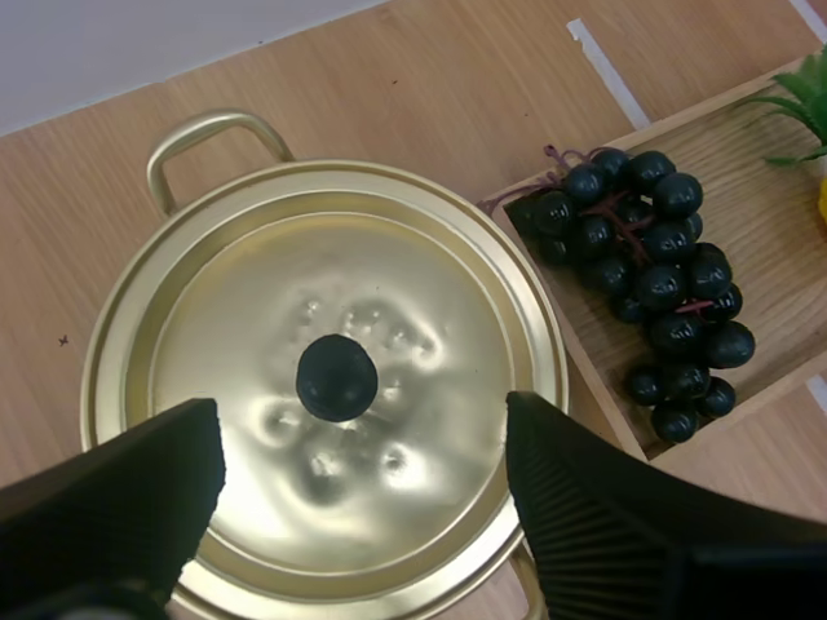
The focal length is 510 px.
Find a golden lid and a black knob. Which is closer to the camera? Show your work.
Golden lid: pixel (427, 286), depth ≈ 19.8 cm
Black knob: pixel (337, 377), depth ≈ 15.5 cm
Comparison: 15.5 < 19.8
Closer: black knob
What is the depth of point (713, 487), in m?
0.264
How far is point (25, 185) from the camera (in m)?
0.259
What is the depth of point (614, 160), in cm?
25.6
